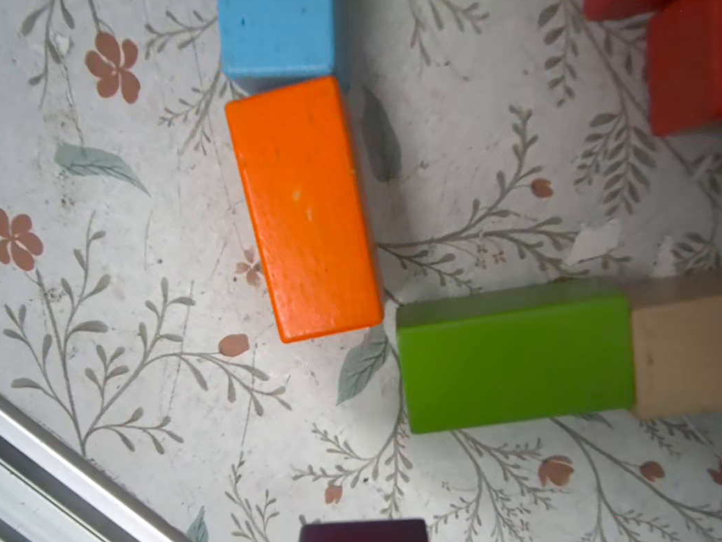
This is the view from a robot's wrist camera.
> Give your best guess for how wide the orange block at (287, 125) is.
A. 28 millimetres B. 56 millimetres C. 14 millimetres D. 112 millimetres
A
